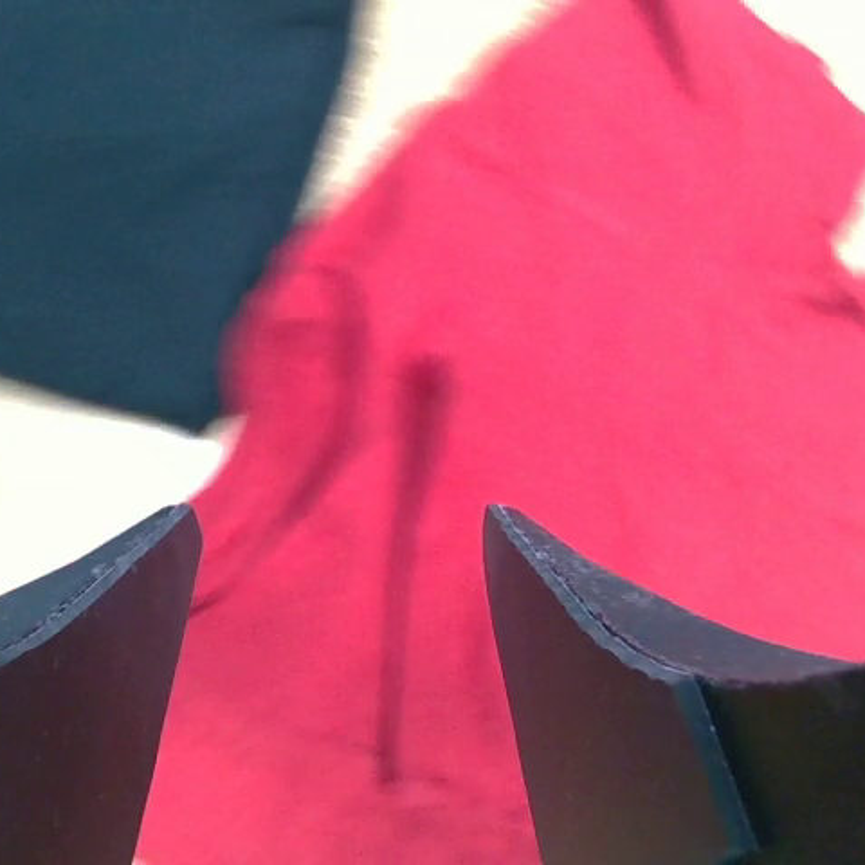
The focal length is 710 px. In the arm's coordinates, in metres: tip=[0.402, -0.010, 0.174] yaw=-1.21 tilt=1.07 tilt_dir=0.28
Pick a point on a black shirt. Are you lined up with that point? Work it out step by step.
Black shirt: at (38, 163)
Going straight down, the gripper lands at: (304, 542)
Offset right in the image ~ -0.110 m
Offset up in the image ~ 0.153 m
Image right, in the arm's axes = (cos(yaw), sin(yaw)) = (cos(-1.21), sin(-1.21)) = (0.353, -0.936)
Image up, in the arm's axes = (-sin(yaw), cos(yaw)) = (0.936, 0.353)
Move = offset right * image right + offset up * image up = -0.110 * (0.353, -0.936) + 0.153 * (0.936, 0.353) = (0.104, 0.157) m
Target = tip + move = (0.402, -0.010) + (0.104, 0.157) = (0.506, 0.147) m
Distance to move = sqrt(0.104**2 + 0.157**2) = 0.188 m
Lined up (within 0.02 m)? 0.188 >= 0.02, so no
